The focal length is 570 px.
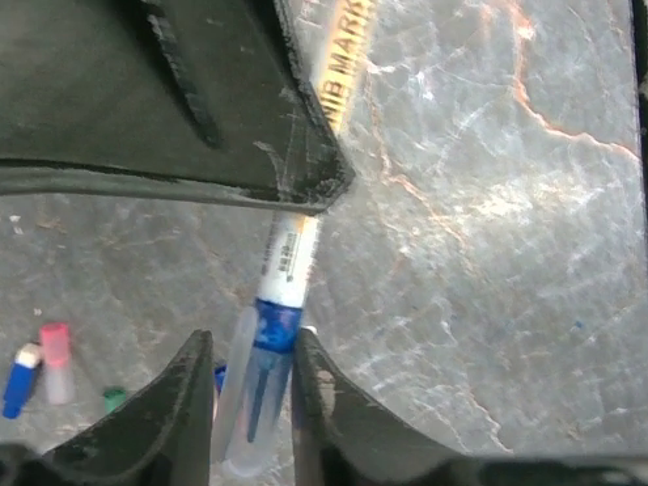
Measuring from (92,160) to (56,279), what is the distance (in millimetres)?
204

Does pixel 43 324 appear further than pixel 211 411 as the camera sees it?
Yes

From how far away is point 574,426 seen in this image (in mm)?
297

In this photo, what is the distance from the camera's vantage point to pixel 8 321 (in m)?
0.265

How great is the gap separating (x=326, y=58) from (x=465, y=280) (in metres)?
0.176

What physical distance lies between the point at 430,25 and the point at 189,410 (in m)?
0.211

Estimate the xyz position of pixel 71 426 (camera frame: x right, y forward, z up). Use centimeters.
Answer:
(-13.2, 27.9, -9.6)

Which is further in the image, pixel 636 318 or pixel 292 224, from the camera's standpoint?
pixel 636 318

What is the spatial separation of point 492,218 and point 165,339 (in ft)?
0.545

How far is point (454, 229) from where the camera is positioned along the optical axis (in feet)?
0.889

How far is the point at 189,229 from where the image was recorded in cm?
26.2

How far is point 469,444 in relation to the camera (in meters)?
0.295

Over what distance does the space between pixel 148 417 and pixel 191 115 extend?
5.0cm

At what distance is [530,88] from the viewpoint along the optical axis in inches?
10.24

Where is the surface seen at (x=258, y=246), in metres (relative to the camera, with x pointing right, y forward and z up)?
(-0.032, 0.266, -0.002)

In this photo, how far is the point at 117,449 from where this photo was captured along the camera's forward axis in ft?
0.233

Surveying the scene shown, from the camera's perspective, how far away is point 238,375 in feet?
0.432

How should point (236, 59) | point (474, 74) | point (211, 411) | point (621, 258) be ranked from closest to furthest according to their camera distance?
point (236, 59), point (211, 411), point (474, 74), point (621, 258)

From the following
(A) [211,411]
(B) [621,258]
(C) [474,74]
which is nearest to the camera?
(A) [211,411]

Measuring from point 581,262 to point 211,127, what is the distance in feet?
0.752

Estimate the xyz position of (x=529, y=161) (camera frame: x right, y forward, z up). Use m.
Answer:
(0.091, 0.267, 0.036)

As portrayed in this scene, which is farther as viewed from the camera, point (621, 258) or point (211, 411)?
point (621, 258)

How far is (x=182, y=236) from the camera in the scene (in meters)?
0.262
